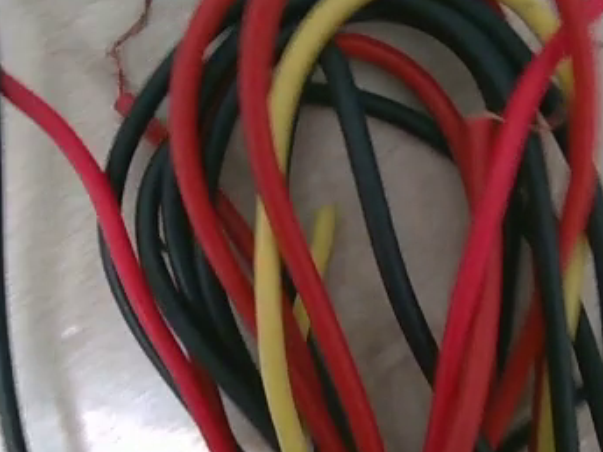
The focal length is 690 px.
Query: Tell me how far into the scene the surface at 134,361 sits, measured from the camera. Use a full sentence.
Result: Relative to the camera, the surface at 134,361 sits at a depth of 0.111 m.
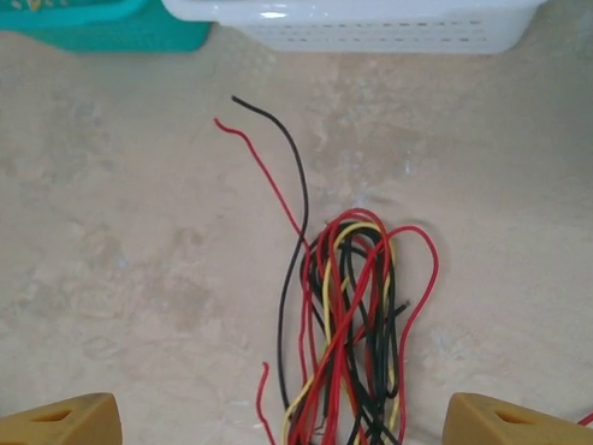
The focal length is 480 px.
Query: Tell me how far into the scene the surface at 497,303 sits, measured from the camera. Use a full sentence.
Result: Relative to the camera, the surface at 497,303 sits at a depth of 0.294 m.
